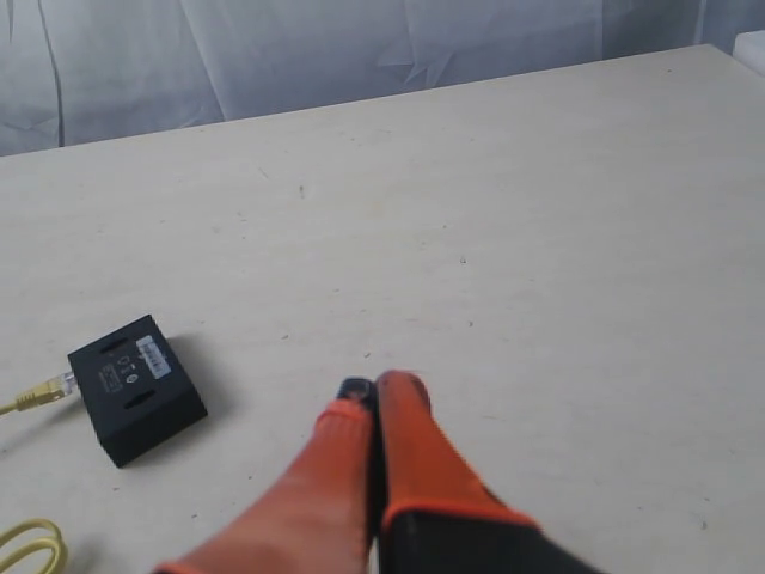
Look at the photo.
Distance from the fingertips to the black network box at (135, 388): 0.243 meters.
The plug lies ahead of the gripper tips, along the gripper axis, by 0.197 meters.
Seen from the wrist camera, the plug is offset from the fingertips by 0.190 meters left.
